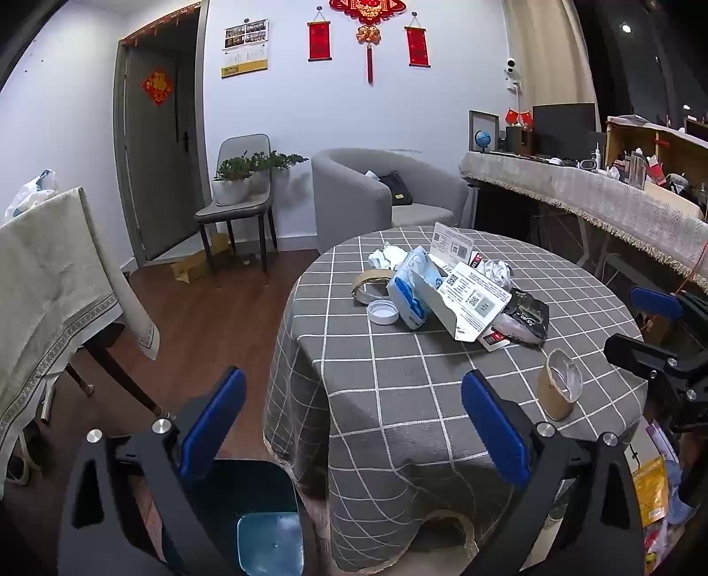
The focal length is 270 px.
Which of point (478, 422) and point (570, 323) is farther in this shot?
point (570, 323)

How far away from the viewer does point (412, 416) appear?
0.547ft

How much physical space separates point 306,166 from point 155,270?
1408mm

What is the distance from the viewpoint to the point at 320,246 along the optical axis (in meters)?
1.39

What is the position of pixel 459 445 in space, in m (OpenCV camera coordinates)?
(0.068, 0.096, 0.142)

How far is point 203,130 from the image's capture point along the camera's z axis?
1371mm

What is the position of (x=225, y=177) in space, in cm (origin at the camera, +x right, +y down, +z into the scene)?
(-65.1, -59.9, 120.5)

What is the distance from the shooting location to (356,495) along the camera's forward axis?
0.599ft

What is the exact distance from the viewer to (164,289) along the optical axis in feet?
4.71

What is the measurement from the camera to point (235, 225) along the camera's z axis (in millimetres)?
1723

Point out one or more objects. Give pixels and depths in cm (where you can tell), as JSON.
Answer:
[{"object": "grey checked cloth", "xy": [443, 381], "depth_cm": 19.1}, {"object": "blue-white wipes pack", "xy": [409, 288], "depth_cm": 23.4}, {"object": "white lid", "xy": [383, 311], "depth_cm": 26.8}, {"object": "cluttered counter", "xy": [598, 200]}, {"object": "black packet", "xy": [529, 317], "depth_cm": 21.9}, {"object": "brown cardboard ring", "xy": [559, 384]}]

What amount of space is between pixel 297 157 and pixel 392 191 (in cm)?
58.2

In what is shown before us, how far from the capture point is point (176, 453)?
5.5 cm

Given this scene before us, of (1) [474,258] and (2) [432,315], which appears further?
(1) [474,258]

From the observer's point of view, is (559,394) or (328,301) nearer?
(559,394)

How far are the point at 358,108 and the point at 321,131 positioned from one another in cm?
27.6

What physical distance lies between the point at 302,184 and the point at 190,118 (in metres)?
1.71

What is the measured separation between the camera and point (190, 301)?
1.30 metres
